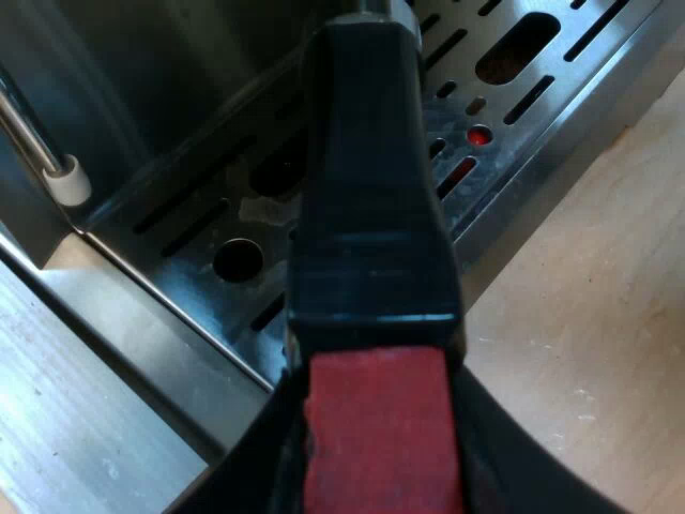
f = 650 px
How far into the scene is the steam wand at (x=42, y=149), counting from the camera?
21.2 cm.
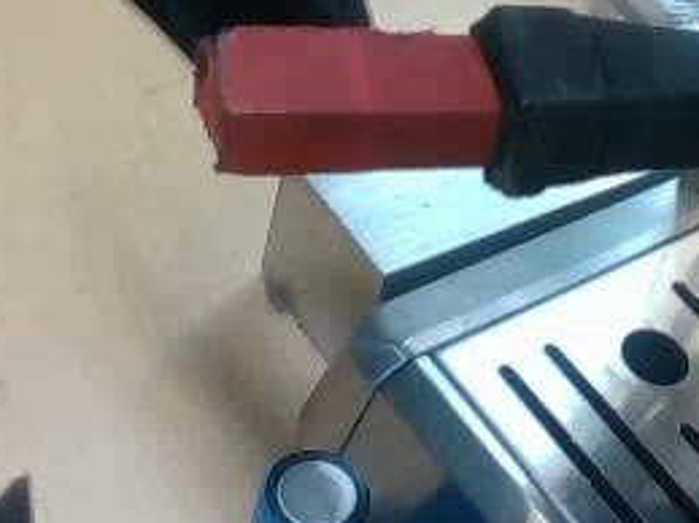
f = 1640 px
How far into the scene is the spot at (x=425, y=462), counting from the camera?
40.4 cm.
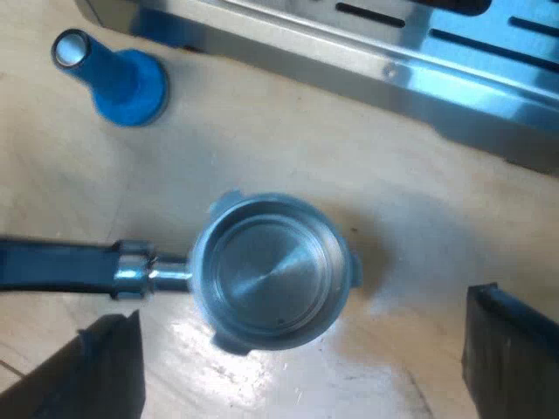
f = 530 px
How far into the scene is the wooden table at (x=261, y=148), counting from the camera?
33.0 cm.
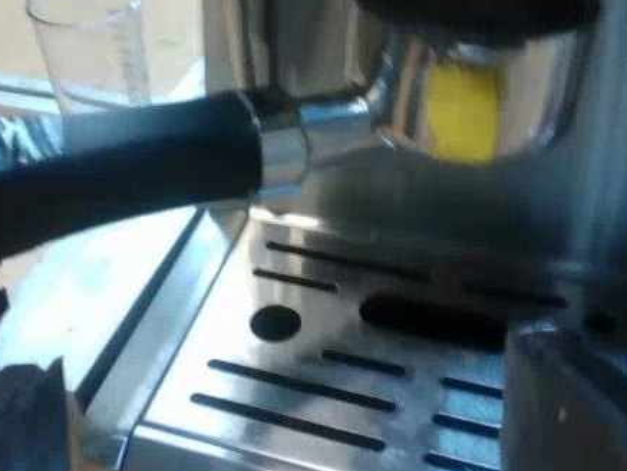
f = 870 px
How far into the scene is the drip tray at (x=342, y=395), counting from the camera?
29.5 cm.
